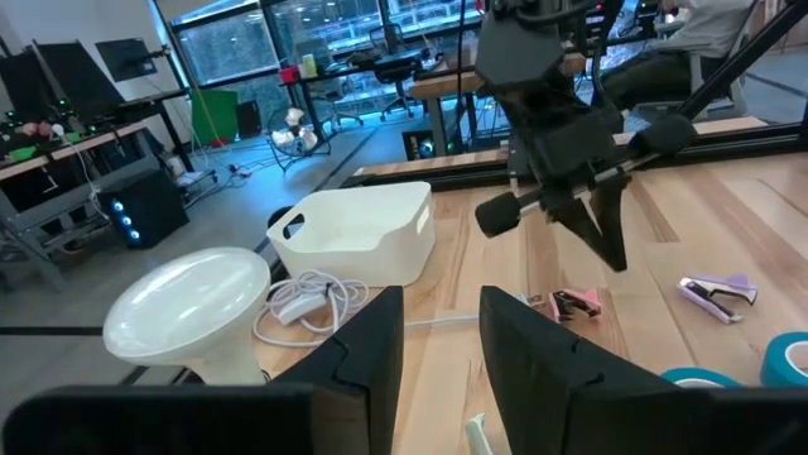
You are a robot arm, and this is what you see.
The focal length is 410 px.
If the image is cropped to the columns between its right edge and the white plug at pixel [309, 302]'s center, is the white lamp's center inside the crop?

No

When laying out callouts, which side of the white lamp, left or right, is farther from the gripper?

Left

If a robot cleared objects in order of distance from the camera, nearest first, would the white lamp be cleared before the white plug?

Yes

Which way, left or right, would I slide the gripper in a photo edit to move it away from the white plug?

Right

